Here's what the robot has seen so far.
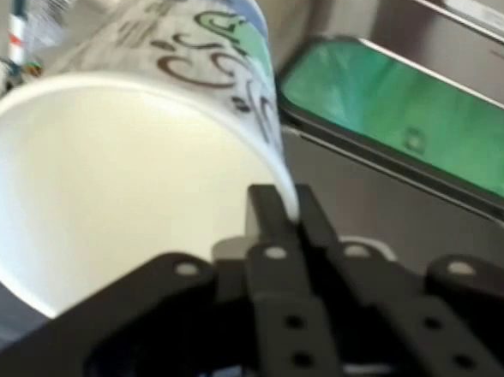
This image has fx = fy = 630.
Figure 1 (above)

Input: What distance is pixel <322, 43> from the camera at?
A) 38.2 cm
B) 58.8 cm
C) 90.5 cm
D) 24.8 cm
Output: A
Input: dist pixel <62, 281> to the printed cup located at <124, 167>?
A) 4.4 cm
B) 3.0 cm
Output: A
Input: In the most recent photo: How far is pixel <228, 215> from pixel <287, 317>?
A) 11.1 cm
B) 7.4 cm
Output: A
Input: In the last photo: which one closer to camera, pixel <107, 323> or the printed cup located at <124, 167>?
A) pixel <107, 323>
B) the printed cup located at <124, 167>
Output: A
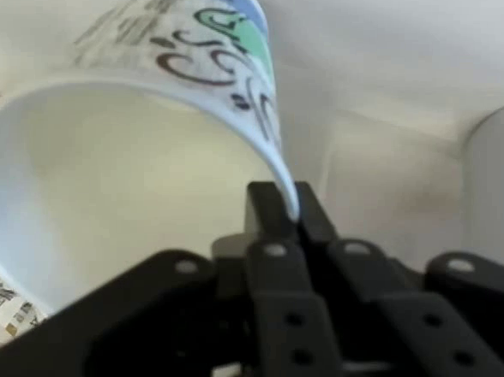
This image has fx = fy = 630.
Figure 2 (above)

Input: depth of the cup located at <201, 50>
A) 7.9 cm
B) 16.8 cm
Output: B
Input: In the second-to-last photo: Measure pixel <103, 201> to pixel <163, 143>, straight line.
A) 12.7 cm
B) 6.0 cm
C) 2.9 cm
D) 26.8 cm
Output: C
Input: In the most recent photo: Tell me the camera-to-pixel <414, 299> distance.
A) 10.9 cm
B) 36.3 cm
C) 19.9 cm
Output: A
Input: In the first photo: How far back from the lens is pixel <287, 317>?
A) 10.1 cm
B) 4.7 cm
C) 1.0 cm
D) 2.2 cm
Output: A
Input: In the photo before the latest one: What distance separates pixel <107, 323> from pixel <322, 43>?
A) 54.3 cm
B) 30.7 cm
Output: B
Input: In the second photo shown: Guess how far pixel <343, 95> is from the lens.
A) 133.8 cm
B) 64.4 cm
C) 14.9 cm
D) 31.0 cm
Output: D
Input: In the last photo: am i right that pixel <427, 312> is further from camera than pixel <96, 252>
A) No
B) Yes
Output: A
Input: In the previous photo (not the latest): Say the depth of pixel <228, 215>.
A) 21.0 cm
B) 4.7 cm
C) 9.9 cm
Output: A
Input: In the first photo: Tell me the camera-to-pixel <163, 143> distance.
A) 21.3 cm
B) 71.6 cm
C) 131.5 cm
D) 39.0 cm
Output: A
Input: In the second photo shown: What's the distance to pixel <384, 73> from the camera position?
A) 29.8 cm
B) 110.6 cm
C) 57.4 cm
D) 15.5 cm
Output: A
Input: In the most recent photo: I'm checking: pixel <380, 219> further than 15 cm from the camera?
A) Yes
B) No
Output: A
